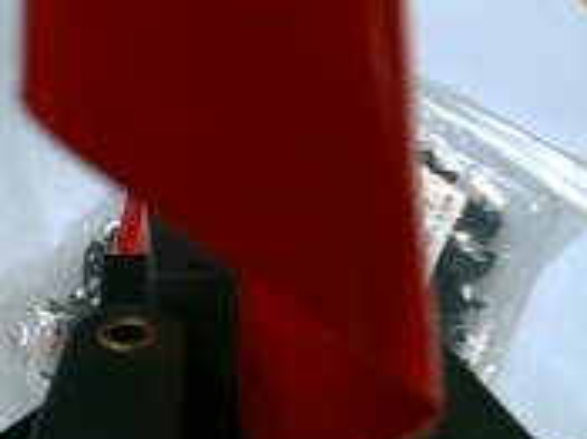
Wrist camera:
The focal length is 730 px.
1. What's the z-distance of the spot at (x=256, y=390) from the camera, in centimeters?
7.9
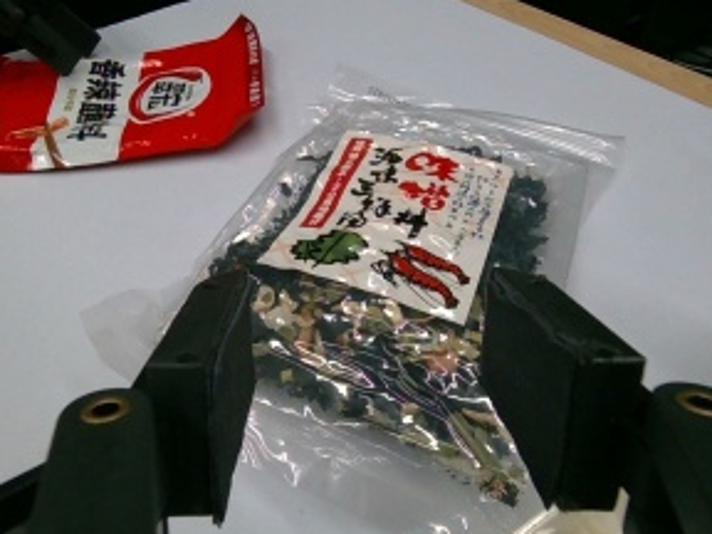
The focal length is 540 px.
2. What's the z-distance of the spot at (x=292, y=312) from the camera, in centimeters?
23.0
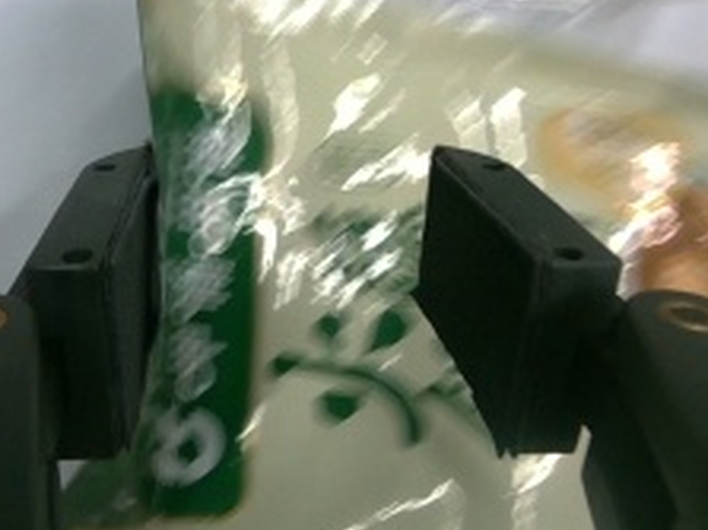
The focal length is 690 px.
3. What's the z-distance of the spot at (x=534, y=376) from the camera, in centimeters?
8.7
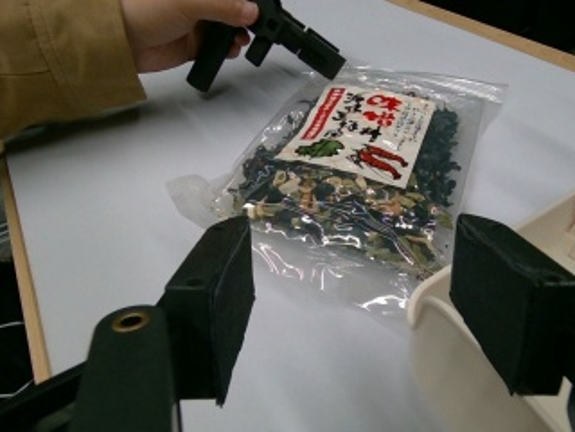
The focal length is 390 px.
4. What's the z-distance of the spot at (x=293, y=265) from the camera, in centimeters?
24.3
